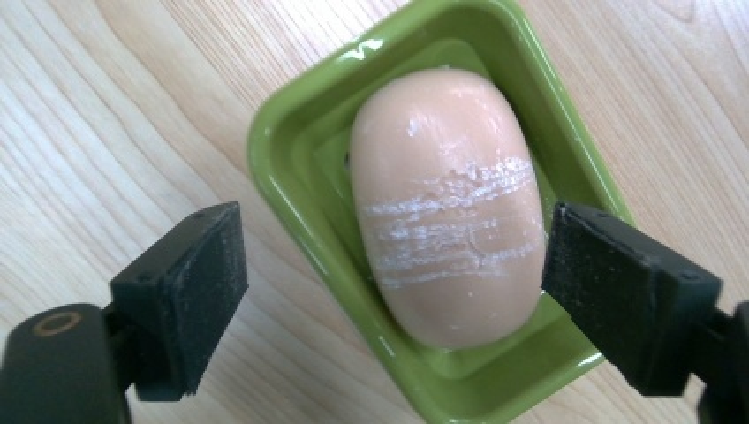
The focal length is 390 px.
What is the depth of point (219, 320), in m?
0.080
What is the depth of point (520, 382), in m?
0.142
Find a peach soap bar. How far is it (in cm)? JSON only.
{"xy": [444, 177], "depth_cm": 10.9}
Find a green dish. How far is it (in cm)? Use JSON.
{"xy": [477, 384], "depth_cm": 14.6}
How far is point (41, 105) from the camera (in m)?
0.137
